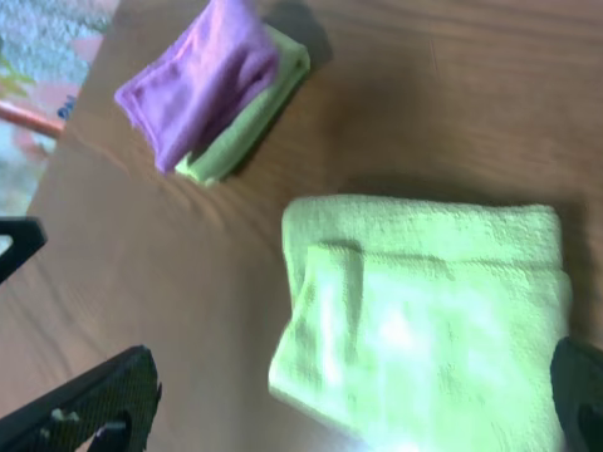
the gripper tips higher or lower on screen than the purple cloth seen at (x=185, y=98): lower
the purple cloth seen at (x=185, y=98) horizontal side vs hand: left
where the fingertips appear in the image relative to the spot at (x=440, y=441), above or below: above
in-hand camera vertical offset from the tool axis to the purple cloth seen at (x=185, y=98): 23 millimetres up
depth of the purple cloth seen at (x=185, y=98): 364 millimetres
